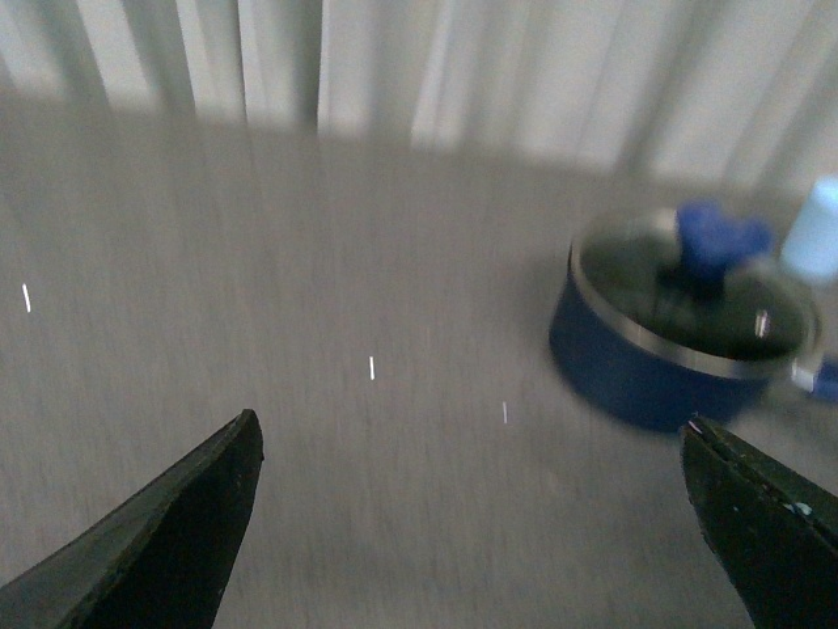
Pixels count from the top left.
Ignoring left-right and up-down, how far ahead of the fingers along the approach axis is the pot at (664,350) (inches)? No need to be exact. Leave out the unit.
=> 7
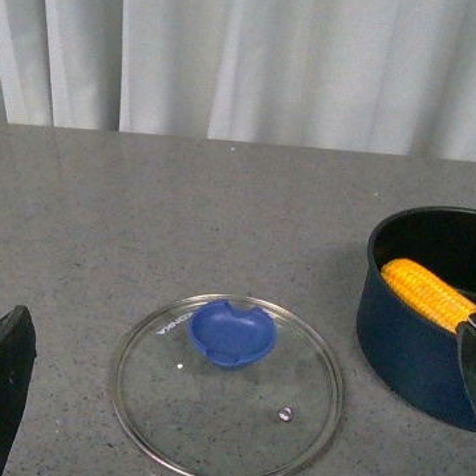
Ignoring left-right and up-down, how far ahead of the fingers along the approach axis is the corn at (419,288) (inches)? No need to be exact. Leave out the unit.
=> 10
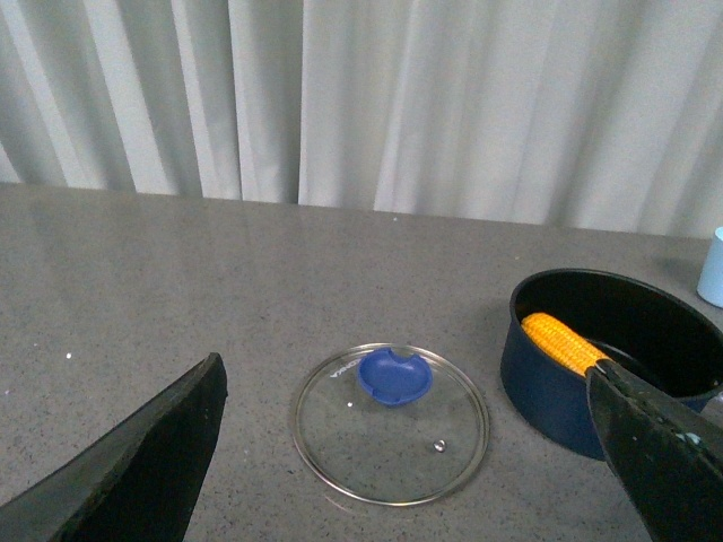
Ignoring left-right and up-down, how far ahead of the fingers along the approach axis is the corn at (556,339) (inches)? No need to be exact. Leave out the unit.
=> 9
